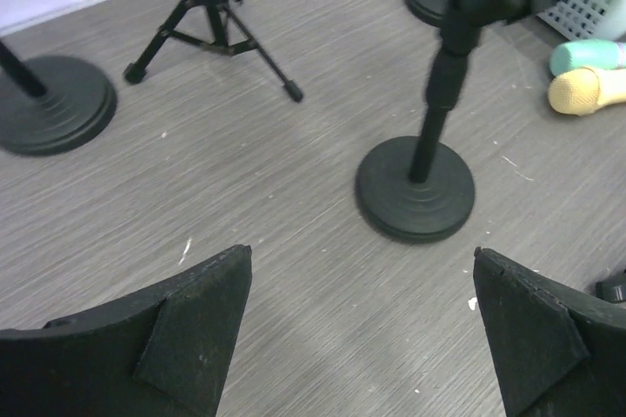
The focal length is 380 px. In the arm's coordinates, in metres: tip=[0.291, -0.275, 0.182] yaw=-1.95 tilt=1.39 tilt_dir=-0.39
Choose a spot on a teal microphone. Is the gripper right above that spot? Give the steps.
Teal microphone: pixel (589, 52)
Spot straight below the gripper: (349, 338)
Gap right in the image ≈ 0.248 m
Gap up in the image ≈ 0.286 m
Image right, in the arm's axes = (cos(yaw), sin(yaw)) = (cos(-1.95), sin(-1.95)) = (-0.370, -0.929)
Image up, in the arm's axes = (-sin(yaw), cos(yaw)) = (0.929, -0.370)
Move = gap right * image right + gap up * image up = 0.248 * (-0.370, -0.929) + 0.286 * (0.929, -0.370) = (0.174, -0.336) m
New position = tip + move = (0.291, -0.275) + (0.174, -0.336) = (0.465, -0.611) m
Distance to move = sqrt(0.174^2 + (-0.336)^2) = 0.378 m
Lined up (within 0.02 m)? 0.378 >= 0.02, so no
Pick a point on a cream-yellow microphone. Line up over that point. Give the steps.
Cream-yellow microphone: pixel (587, 89)
Spot straight below the gripper: (349, 338)
Gap right in the image ≈ 0.231 m
Gap up in the image ≈ 0.233 m
Image right, in the arm's axes = (cos(yaw), sin(yaw)) = (cos(-1.95), sin(-1.95)) = (-0.370, -0.929)
Image up, in the arm's axes = (-sin(yaw), cos(yaw)) = (0.929, -0.370)
Move = gap right * image right + gap up * image up = 0.231 * (-0.370, -0.929) + 0.233 * (0.929, -0.370) = (0.131, -0.301) m
New position = tip + move = (0.291, -0.275) + (0.131, -0.301) = (0.422, -0.576) m
Distance to move = sqrt(0.131^2 + (-0.301)^2) = 0.328 m
Lined up before the move (within 0.02 m)? 0.328 >= 0.02, so no
